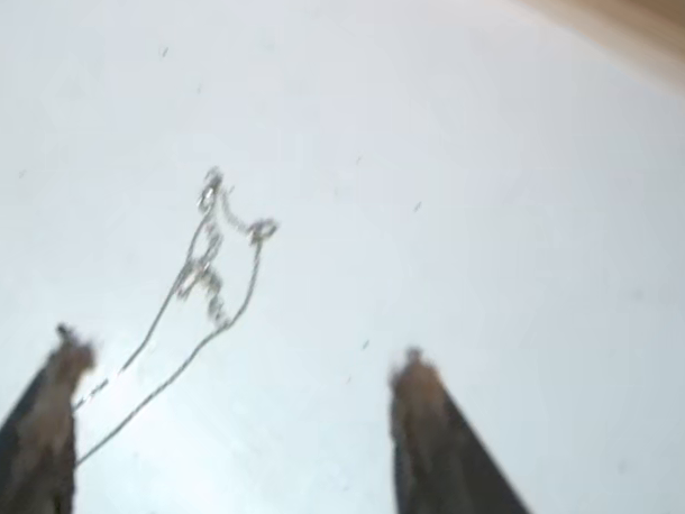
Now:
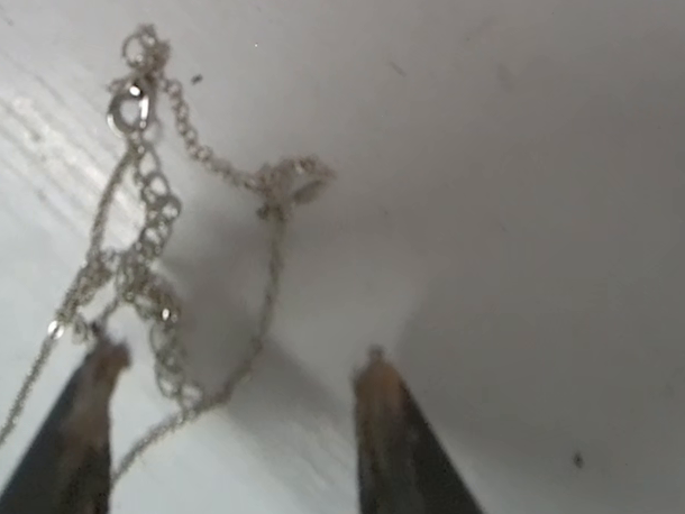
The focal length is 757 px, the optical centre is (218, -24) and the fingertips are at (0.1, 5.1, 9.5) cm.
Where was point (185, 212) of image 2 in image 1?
[223, 242]
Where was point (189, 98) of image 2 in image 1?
[229, 195]
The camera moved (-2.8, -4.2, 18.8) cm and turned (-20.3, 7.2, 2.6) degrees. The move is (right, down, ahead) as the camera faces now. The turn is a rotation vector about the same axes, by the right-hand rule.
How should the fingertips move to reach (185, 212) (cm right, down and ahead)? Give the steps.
Match in image 1: (223, 242)
Lens distortion: small, but non-square pixels can throw off triangulation
Depth by eye ≈ 10.8 cm
Right of the camera ≈ -0.5 cm
Down from the camera ≈ 3.1 cm
Offset = (right, down, depth) - fingertips = (-0.5, 3.1, 10.8) - (0.1, 5.1, 9.5) = (-0.6, -2.0, 1.3) cm
Between the fingers? no
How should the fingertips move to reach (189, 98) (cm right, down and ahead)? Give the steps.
Match in image 1: (229, 195)
Lens distortion: small, but non-square pixels can throw off triangulation
Depth by eye ≈ 10.6 cm
Right of the camera = (x - centre x) * depth / focal length = (189 - 218) * 10.6 / 757 = -0.4 cm
Down from the camera = (y - centre y) * depth / focal length = (98 - (-24)) * 10.6 / 757 = 1.7 cm
Offset = (right, down, depth) - fingertips = (-0.4, 1.7, 10.6) - (0.1, 5.1, 9.5) = (-0.5, -3.4, 1.1) cm
Between the fingers? no
